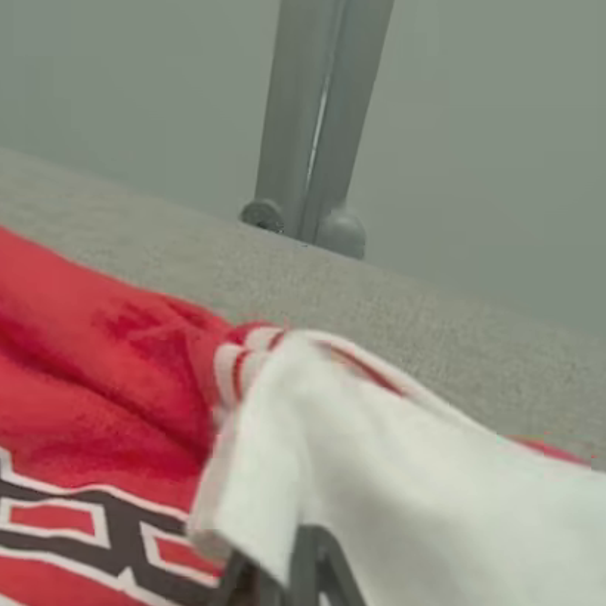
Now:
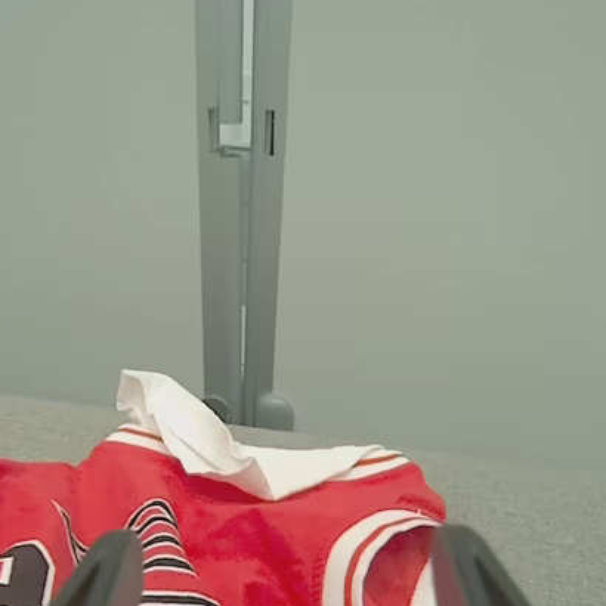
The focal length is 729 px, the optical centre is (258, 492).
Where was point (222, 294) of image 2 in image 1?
[296, 77]
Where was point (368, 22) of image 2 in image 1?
out of view
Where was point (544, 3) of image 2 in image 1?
out of view
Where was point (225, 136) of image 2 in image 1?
out of view
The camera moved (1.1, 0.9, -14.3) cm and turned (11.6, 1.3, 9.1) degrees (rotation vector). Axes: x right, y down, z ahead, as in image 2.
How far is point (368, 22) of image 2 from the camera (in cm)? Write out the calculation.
Same point in image 1: out of view, so can't triangulate
Depth by eye: about 52.3 cm
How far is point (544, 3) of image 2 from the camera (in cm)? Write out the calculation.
Same point in image 1: out of view, so can't triangulate
Depth by eye: about 49.0 cm
